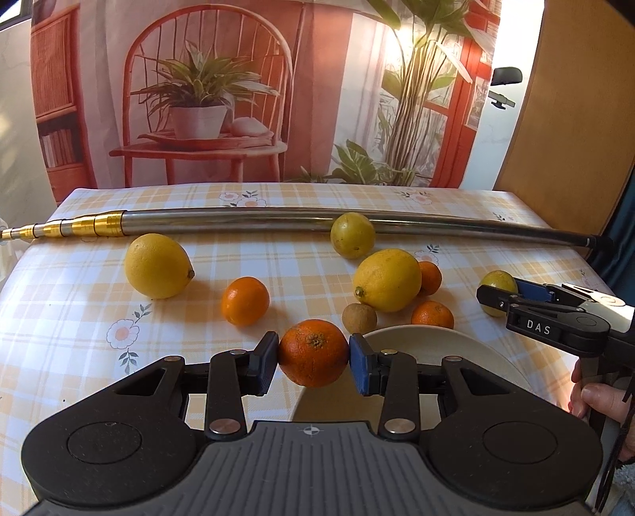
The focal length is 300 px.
Of the yellow-green fruit located at (352, 235) and the cream plate located at (421, 341), the camera is farther from the yellow-green fruit.
The camera is separated from the long metal pole located at (258, 220) by 0.32 metres.
From where the picture was taken, the small brown fruit located at (359, 318) is about 0.23 metres away.
Pixel (488, 65) is at a depth of 0.53 metres.
From the look of it, pixel (132, 401) is 0.06 metres from the camera.
